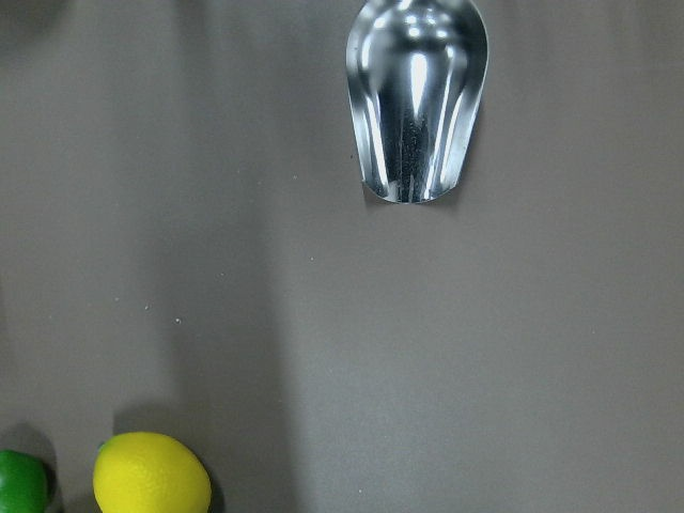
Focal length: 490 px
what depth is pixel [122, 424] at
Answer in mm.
388 mm

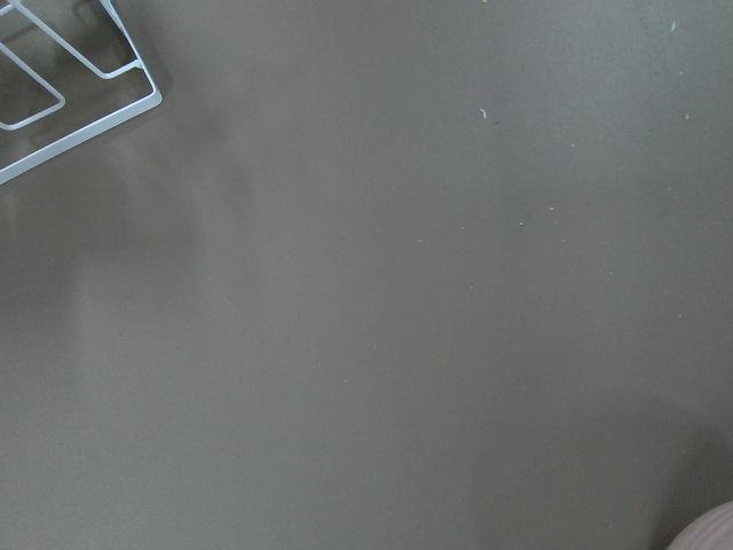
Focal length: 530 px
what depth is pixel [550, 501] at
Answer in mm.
365 mm

